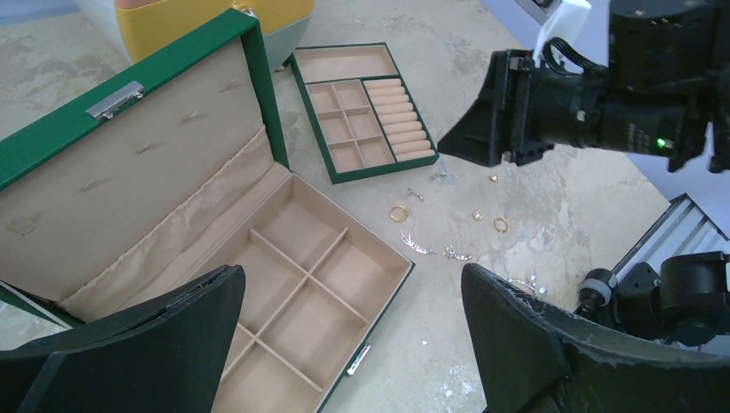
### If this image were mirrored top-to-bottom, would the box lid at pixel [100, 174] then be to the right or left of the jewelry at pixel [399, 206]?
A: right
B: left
B

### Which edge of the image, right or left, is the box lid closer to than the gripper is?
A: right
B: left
B

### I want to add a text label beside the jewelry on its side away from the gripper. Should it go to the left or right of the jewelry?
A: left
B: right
B

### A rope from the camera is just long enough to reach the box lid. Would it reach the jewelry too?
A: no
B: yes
A

